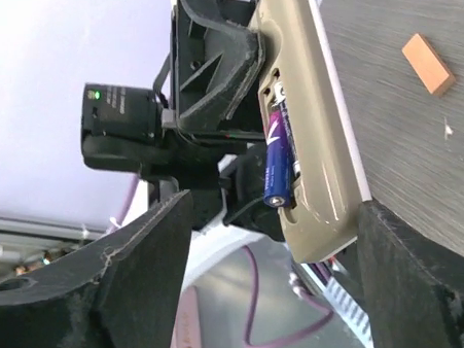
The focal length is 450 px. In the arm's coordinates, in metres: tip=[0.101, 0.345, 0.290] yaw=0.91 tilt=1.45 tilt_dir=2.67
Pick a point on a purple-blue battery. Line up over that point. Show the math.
Purple-blue battery: pixel (277, 173)
Where the gripper would land: (320, 220)
Gap right in the image: about -0.016 m
Gap up in the image: about 0.022 m
Image right, in the arm's axes = (cos(yaw), sin(yaw)) = (cos(0.91), sin(0.91)) = (0.614, 0.790)
Image up, in the arm's axes = (-sin(yaw), cos(yaw)) = (-0.790, 0.614)
Move = gap right * image right + gap up * image up = -0.016 * (0.614, 0.790) + 0.022 * (-0.790, 0.614) = (-0.027, 0.001) m
New position = tip + move = (0.101, 0.345) + (-0.027, 0.001) = (0.074, 0.346) m
Distance to move = sqrt((-0.027)^2 + 0.001^2) = 0.027 m
Lined up already (within 0.02 m)? 0.027 >= 0.02, so no
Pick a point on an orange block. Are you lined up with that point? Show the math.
Orange block: pixel (425, 62)
Where the gripper would land: (320, 220)
Gap right in the image: about -0.099 m, after correcting for the viewing angle (in raw pixels, the point is right of the landing spot)
Gap up in the image: about 0.242 m
Image right, in the arm's axes = (cos(yaw), sin(yaw)) = (cos(0.91), sin(0.91)) = (0.614, 0.790)
Image up, in the arm's axes = (-sin(yaw), cos(yaw)) = (-0.790, 0.614)
Move = gap right * image right + gap up * image up = -0.099 * (0.614, 0.790) + 0.242 * (-0.790, 0.614) = (-0.252, 0.070) m
New position = tip + move = (0.101, 0.345) + (-0.252, 0.070) = (-0.151, 0.415) m
Distance to move = sqrt((-0.252)^2 + 0.070^2) = 0.262 m
Lined up (within 0.02 m)? 0.262 >= 0.02, so no
